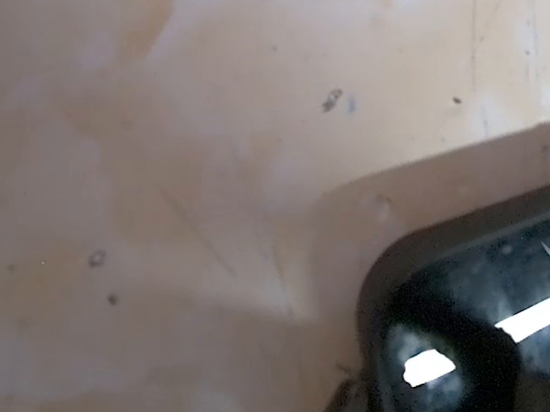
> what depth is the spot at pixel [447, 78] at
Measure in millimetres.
approximately 93 mm
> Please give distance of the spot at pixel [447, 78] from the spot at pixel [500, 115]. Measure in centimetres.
approximately 1.3 cm
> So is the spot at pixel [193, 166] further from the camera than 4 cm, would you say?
yep
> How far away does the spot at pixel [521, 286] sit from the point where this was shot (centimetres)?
approximately 9.5 cm
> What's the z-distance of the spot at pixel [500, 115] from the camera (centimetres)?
approximately 9.5 cm
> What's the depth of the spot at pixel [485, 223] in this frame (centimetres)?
approximately 9.6 cm
